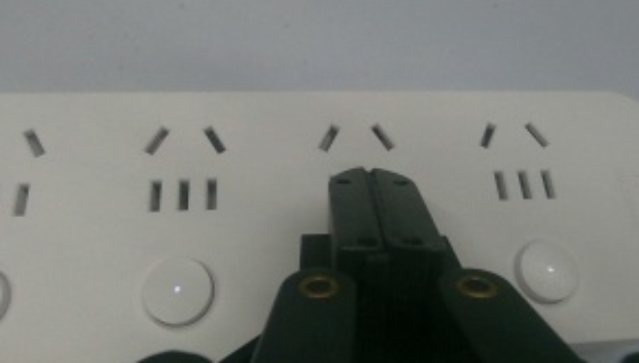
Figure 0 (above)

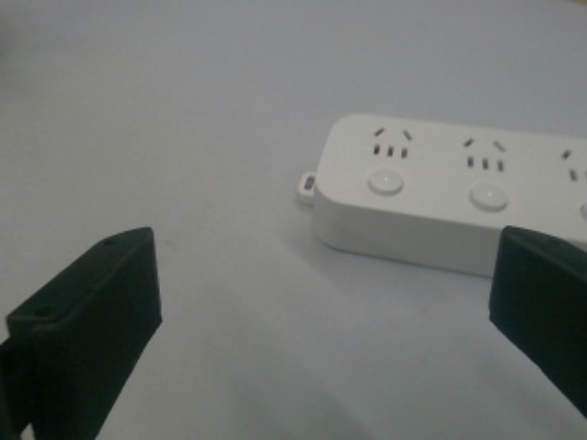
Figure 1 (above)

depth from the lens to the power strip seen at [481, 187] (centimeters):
16.5
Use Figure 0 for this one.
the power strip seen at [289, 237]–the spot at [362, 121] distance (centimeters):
3.5
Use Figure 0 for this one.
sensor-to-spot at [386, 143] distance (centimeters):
12.0
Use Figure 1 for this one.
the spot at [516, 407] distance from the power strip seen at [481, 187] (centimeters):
8.3
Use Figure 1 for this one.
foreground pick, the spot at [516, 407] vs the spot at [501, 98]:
spot at [516, 407]
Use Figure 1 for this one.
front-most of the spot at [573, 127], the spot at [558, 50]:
spot at [573, 127]
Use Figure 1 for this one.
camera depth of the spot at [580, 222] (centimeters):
15.4
